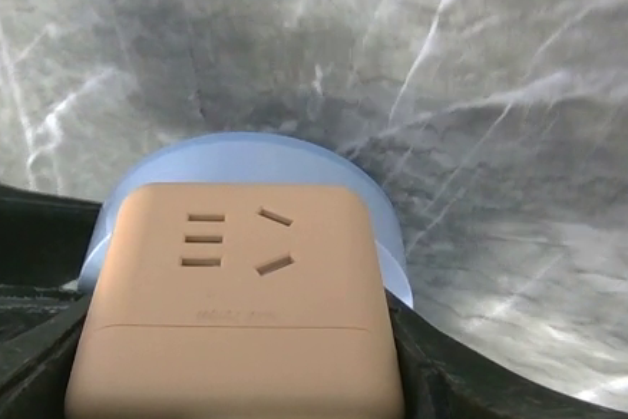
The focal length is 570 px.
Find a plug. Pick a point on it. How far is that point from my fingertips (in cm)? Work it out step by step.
Where the fingertips would meet: at (244, 289), depth ≈ 14.9 cm
Plug: at (235, 395), depth ≈ 8.8 cm
Ahead = object depth - fingertip depth = 8.8 - 14.9 = -6.1 cm
Right of the fingertips ≈ 0.1 cm
Down from the fingertips ≈ 0.9 cm
Total distance = √(ahead² + right² + down²) = √((-6.1)² + 0.1² + 0.9²) = 6.2 cm
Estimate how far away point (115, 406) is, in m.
0.088
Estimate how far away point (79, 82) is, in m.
0.254
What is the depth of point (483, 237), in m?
0.169
